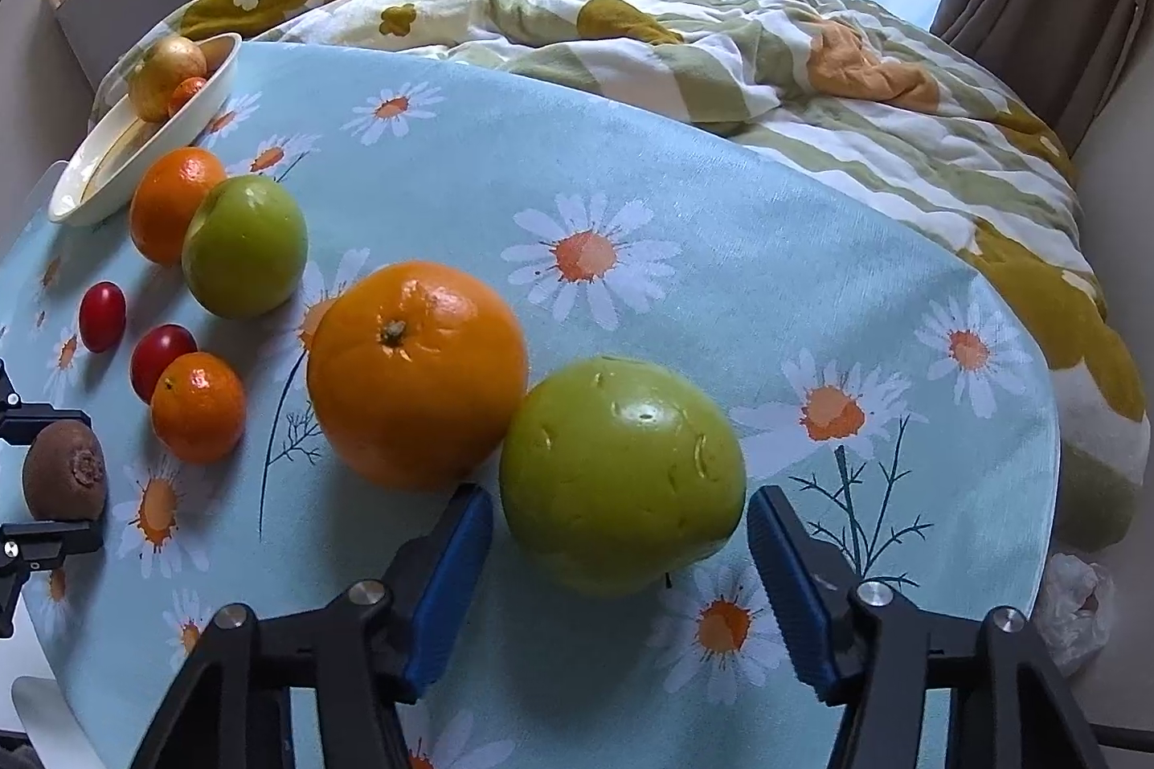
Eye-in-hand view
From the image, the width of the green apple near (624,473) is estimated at 5.0 cm.
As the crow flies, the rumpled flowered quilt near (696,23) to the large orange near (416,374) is 73.5 cm.
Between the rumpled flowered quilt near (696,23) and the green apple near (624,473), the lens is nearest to the green apple.
